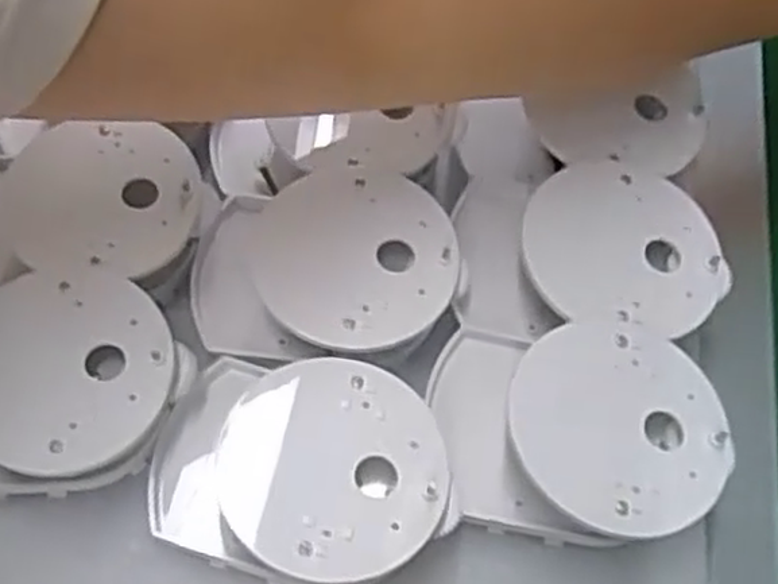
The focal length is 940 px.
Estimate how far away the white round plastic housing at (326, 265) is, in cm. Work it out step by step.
Edge pixels: (196, 269), (461, 269)
Actual size ≈ 8.5 cm
Size in the image = 461 - 196 = 265 px
Distance from the camera = focal length · actual size / size in the image = 940 · 8.5 / 265 = 30.2 cm
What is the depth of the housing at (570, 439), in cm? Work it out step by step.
Edge pixels: (441, 428), (731, 428)
Actual size ≈ 8.7 cm
Size in the image = 731 - 441 = 290 px
Distance from the camera = focal length · actual size / size in the image = 940 · 8.7 / 290 = 28.2 cm
